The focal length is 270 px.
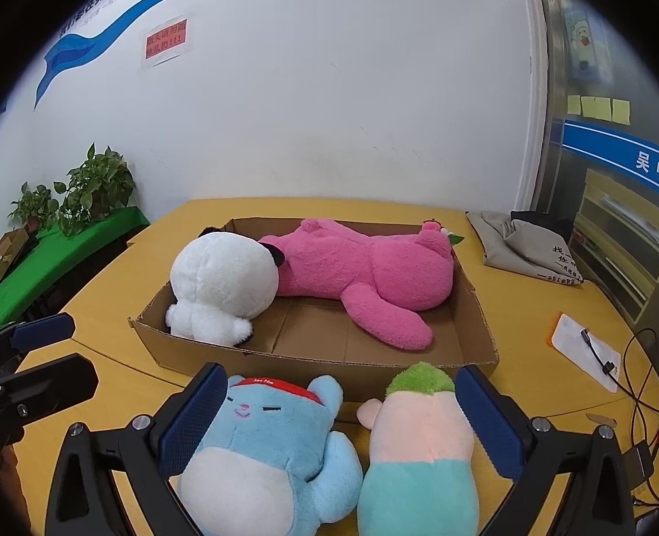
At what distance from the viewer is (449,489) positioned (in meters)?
0.125

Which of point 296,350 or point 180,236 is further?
point 180,236

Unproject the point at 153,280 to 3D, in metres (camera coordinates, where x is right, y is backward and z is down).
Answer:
(-0.362, -0.471, 0.020)

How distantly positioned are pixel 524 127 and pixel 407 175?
0.455 meters

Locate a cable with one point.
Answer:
[591,349]

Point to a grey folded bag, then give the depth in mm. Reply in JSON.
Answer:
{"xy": [525, 250], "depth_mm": 518}

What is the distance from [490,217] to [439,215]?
0.159 m

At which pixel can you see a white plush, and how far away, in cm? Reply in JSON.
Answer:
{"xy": [222, 283], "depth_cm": 31.3}

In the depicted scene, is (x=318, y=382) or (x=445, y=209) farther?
(x=445, y=209)

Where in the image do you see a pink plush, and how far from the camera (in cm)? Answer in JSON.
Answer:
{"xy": [370, 273], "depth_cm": 38.2}

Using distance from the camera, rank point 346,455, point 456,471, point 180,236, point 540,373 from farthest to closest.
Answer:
point 180,236 > point 540,373 > point 346,455 > point 456,471

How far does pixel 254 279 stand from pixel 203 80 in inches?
33.12

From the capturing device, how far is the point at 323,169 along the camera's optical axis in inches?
33.01

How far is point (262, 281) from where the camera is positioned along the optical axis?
0.352m

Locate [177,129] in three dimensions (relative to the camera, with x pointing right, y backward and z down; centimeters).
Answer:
(-57.3, -81.0, -52.6)

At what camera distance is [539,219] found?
2.104 ft

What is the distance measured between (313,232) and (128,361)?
0.353m

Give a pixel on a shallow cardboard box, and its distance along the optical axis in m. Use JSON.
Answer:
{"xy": [320, 366], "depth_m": 0.249}

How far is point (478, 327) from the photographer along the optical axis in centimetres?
29.2

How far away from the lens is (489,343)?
254 mm

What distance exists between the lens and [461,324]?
0.347 metres

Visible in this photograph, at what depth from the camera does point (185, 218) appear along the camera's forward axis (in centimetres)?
76.1

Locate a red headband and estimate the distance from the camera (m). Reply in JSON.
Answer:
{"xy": [284, 386], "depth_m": 0.220}
